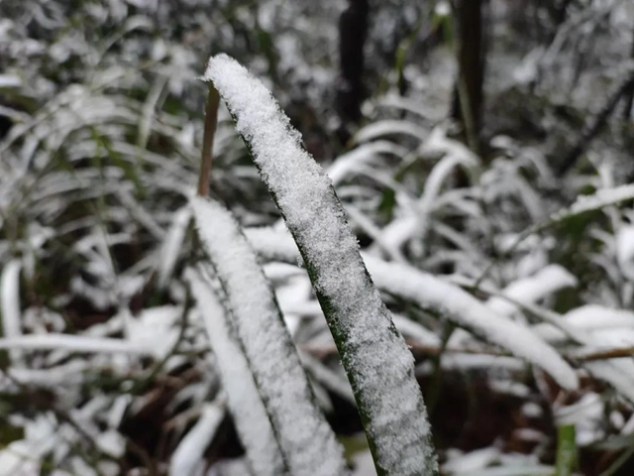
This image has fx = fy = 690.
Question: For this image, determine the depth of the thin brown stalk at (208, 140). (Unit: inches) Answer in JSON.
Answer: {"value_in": 9.4}

